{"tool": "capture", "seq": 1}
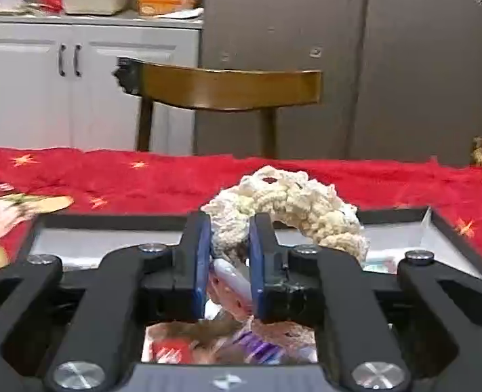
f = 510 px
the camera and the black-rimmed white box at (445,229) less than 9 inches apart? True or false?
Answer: False.
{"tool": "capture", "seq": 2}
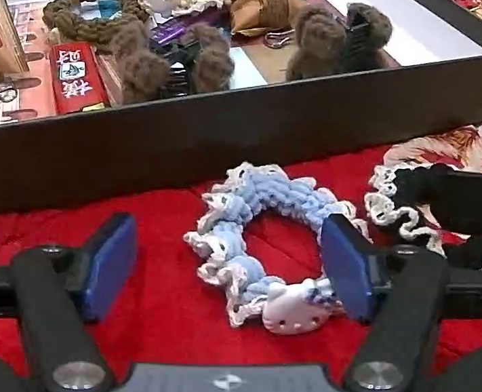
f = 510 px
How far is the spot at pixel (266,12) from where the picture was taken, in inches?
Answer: 10.9 inches.
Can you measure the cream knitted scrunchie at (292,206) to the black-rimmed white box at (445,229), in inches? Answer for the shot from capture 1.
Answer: 10.3 inches.
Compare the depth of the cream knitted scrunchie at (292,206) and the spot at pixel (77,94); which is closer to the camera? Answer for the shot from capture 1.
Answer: The cream knitted scrunchie at (292,206).
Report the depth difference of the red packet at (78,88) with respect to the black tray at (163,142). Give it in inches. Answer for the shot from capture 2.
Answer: 1.3 inches.
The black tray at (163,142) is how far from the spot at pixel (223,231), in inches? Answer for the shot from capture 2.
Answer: 1.6 inches.
